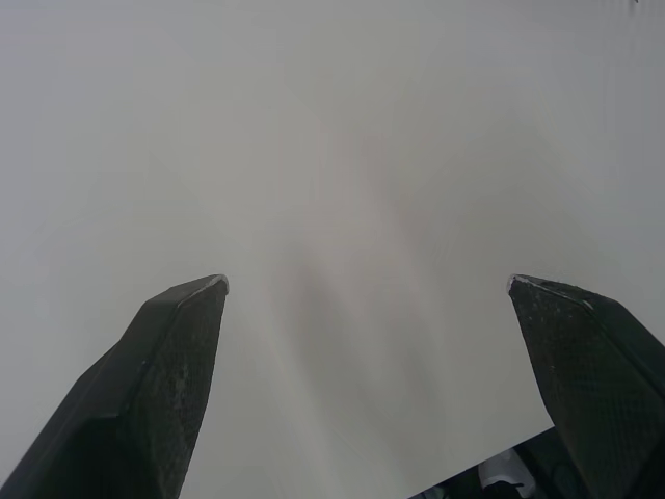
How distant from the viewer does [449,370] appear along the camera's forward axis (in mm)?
151

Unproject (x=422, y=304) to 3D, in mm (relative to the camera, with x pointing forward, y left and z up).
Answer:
(155, -33, -21)

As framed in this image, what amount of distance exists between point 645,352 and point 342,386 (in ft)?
0.360

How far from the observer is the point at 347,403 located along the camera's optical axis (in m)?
0.155

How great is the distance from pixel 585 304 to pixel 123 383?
0.077m

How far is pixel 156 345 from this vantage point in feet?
0.208

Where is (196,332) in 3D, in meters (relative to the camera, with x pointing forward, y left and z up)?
(0.078, 0.026, -0.016)

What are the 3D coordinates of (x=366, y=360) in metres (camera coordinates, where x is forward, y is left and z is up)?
(0.156, -0.012, -0.042)

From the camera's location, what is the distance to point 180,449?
0.070 m

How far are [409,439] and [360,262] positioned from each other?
6.8cm

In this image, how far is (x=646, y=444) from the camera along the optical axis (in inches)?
2.31

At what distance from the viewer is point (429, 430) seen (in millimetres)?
150

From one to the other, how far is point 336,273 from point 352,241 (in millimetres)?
14

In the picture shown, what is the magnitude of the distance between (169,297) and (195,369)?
0.048 ft

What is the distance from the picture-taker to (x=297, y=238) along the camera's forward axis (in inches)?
6.44

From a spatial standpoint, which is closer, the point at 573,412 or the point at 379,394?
the point at 573,412

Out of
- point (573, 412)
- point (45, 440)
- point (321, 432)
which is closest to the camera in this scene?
point (45, 440)

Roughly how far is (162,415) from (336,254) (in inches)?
4.10

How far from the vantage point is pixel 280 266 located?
6.40 inches

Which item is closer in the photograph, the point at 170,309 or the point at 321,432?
the point at 170,309

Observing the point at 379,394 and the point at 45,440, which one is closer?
the point at 45,440

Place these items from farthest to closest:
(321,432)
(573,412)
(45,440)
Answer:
(321,432) > (573,412) > (45,440)

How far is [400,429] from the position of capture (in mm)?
152
